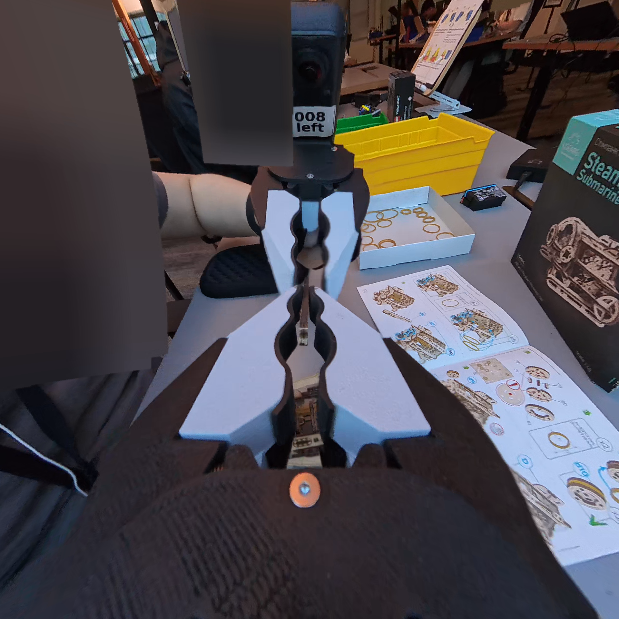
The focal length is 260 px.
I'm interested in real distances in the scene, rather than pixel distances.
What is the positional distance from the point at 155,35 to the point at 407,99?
3.202 feet

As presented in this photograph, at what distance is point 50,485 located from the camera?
0.710 ft

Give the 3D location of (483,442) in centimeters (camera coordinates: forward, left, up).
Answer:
(6.2, -4.2, -3.2)

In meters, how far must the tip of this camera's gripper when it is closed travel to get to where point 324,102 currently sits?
0.143

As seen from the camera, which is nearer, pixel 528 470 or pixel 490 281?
pixel 528 470

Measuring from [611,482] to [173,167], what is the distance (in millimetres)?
1388

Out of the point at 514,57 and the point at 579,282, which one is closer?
the point at 579,282

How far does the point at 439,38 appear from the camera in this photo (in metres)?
0.956

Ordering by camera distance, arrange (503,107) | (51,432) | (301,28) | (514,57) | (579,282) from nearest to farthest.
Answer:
(301,28)
(51,432)
(579,282)
(514,57)
(503,107)

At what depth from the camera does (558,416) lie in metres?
0.224

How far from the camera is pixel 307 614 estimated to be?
0.037 m

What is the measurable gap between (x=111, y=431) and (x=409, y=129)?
77.9 cm

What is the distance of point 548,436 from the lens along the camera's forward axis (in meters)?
0.216

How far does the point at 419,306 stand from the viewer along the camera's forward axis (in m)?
0.334

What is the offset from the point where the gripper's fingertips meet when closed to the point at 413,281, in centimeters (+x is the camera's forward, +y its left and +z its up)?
(21.9, -15.1, 2.7)

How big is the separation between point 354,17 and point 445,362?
6594mm

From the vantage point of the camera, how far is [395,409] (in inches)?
2.74

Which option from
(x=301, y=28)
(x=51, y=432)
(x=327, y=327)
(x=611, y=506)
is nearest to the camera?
(x=327, y=327)

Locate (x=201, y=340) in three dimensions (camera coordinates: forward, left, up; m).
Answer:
(0.360, 0.150, -0.043)

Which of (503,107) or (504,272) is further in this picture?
(503,107)

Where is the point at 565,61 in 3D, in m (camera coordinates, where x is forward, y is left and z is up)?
(1.707, -1.684, 1.633)

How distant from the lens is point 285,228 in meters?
0.185

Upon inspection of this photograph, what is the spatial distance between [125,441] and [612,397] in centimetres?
35.8

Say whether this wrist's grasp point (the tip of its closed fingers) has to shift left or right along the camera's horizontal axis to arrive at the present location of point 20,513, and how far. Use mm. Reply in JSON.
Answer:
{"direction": "left", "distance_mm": 220}

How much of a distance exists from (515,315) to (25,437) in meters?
0.487

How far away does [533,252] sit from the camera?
12.46 inches

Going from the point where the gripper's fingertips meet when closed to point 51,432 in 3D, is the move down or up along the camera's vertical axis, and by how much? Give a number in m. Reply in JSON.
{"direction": "down", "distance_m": 0.117}
